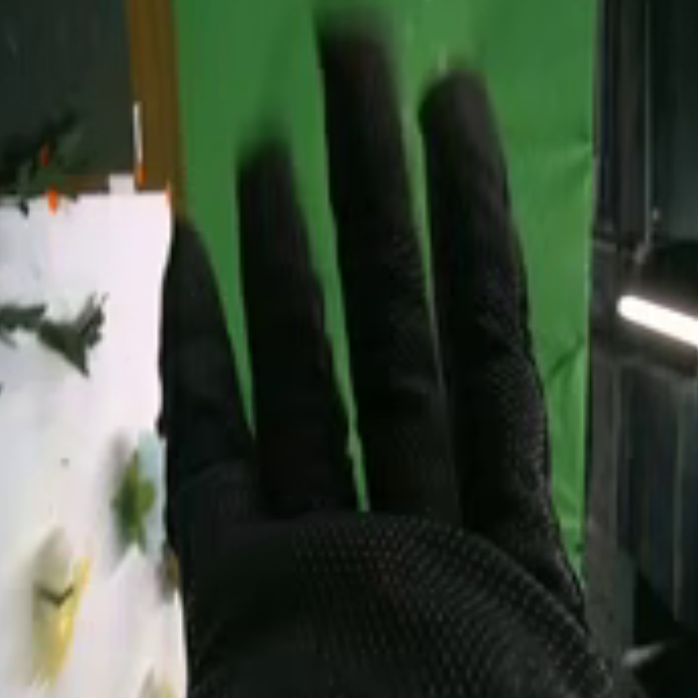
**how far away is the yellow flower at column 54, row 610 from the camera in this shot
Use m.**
Roughly 0.245 m.

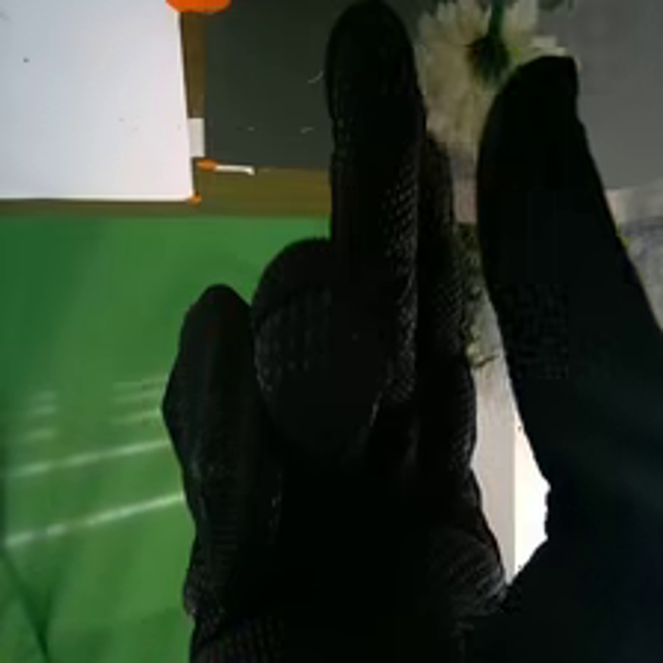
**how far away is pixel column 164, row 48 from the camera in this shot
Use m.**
Roughly 0.121 m.

